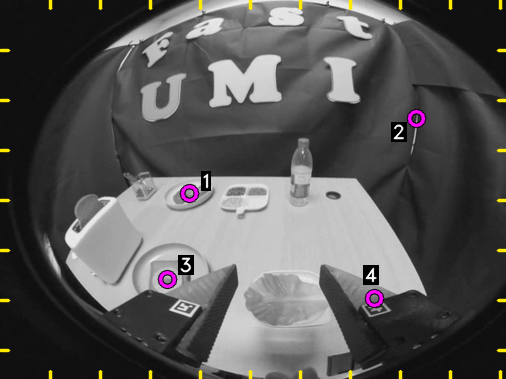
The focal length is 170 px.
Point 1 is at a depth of 24.4 inches.
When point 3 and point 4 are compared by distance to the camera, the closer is point 4.
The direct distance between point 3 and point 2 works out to 46.9 inches.
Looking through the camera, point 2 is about 18.4 inches away.
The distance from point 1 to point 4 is 25.4 inches.
